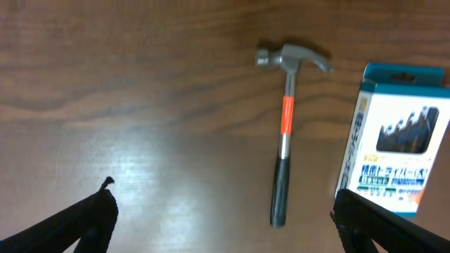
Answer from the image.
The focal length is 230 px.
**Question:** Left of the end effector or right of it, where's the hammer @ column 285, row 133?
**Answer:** right

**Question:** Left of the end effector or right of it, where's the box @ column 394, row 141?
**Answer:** right

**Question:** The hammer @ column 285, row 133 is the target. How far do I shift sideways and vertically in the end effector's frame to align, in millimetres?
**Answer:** right 57; down 24

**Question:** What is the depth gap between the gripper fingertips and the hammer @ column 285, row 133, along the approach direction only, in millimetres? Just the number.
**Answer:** 118

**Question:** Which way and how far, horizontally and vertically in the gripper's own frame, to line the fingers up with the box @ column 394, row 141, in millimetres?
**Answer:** right 155; down 27

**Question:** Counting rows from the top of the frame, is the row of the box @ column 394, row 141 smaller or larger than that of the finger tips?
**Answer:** smaller

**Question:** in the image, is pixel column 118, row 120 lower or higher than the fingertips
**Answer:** higher

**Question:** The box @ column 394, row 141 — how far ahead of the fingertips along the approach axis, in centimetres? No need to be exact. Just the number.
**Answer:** 11

